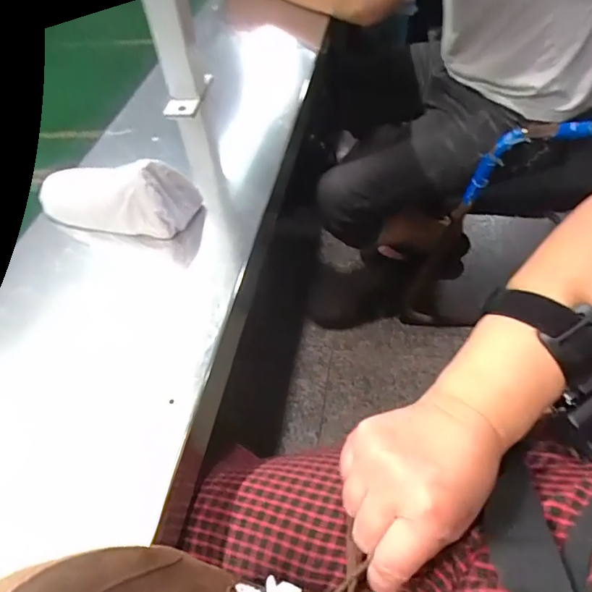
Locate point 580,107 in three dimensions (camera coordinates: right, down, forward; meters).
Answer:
(0.515, -0.341, 0.894)

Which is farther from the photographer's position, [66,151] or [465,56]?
[465,56]

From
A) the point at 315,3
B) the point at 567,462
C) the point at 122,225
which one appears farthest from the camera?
the point at 315,3

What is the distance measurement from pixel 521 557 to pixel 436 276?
1.187 meters

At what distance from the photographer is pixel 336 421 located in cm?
112.0

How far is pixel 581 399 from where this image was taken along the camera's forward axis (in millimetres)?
298

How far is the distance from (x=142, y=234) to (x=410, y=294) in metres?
1.039

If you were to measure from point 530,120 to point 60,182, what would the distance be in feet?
2.725

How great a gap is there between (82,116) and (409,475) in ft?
2.140

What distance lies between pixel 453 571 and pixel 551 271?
0.189m

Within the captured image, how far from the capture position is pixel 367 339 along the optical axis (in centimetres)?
124.7

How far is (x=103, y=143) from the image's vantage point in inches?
23.82

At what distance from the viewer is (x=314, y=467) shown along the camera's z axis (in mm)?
362

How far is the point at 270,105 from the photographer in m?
1.354

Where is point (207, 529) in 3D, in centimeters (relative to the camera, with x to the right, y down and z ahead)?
(-6.1, 16.2, 34.2)

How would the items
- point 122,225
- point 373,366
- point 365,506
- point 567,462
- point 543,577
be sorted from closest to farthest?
point 543,577
point 365,506
point 567,462
point 122,225
point 373,366

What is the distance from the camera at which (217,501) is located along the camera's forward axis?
35.4cm

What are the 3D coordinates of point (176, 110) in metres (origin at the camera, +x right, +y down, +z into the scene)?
(-0.157, -0.243, 0.647)

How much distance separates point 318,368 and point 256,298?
0.282m

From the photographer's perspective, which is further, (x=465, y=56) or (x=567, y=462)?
(x=465, y=56)

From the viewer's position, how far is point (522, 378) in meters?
0.282

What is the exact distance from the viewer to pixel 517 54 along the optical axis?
2.625ft

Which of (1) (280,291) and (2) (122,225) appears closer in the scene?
(2) (122,225)
